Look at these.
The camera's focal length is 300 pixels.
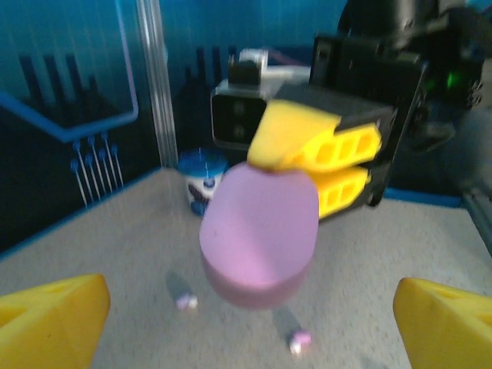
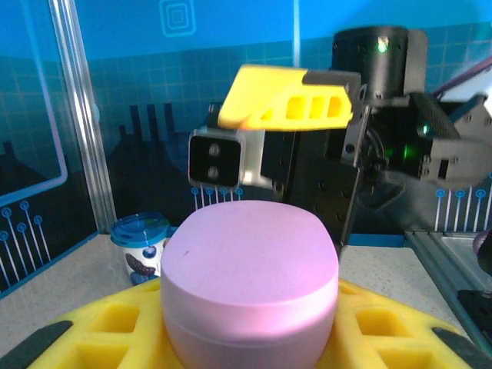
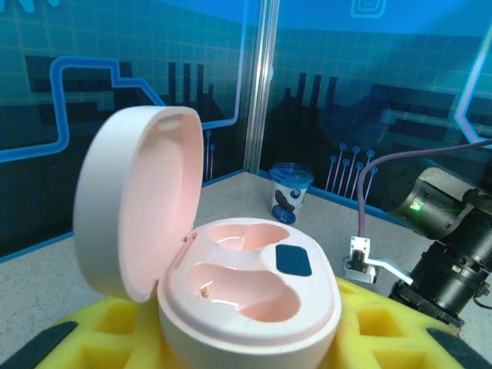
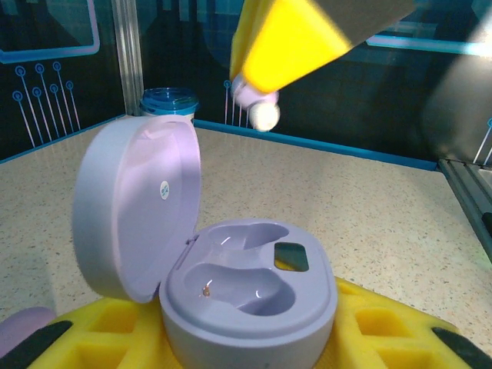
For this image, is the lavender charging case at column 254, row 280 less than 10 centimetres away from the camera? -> yep
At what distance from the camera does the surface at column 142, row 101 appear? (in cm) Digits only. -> 47.4
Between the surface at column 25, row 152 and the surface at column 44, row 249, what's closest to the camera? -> surface at column 44, row 249
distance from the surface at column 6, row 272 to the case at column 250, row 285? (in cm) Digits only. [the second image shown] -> 67.7
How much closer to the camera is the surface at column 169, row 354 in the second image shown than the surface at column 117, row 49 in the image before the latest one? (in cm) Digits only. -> 46.5
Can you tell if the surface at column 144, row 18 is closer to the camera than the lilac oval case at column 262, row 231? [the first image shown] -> nope
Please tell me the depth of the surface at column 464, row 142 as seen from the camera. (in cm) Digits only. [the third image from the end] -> 22.0
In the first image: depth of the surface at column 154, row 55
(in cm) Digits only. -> 74.3
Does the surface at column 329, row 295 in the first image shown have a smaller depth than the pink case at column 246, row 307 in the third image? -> nope
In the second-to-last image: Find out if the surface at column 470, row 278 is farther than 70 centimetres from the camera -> nope
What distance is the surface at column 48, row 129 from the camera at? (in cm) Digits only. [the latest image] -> 58.6
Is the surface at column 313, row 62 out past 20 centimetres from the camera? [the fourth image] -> nope
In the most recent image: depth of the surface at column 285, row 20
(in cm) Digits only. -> 10.5
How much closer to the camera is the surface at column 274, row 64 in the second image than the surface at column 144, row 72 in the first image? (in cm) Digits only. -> 14.5
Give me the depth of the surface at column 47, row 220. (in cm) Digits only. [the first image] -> 57.1
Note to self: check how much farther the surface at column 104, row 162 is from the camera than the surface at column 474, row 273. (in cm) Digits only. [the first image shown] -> 27.4
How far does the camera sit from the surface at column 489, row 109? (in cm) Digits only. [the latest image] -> 54.6
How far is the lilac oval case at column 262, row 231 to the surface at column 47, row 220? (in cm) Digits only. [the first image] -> 61.3
